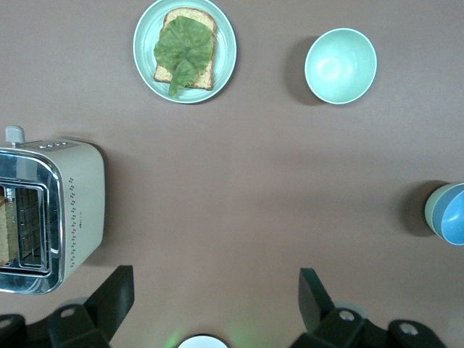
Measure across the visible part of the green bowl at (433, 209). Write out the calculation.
True size: about 11.1 cm
Edge pixels: (444, 185), (444, 238)
Size in the image = 238 - 185 = 53 px
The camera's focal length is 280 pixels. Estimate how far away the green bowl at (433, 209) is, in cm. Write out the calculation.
Distance from the camera = focal length * true size / size in the image = 280 * 11.1 / 53 = 58.6 cm
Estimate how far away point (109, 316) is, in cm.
12.2
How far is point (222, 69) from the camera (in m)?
0.56
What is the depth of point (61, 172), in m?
0.45
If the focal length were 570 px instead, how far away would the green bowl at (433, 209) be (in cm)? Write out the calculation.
Distance from the camera = focal length * true size / size in the image = 570 * 11.1 / 53 = 119.4 cm
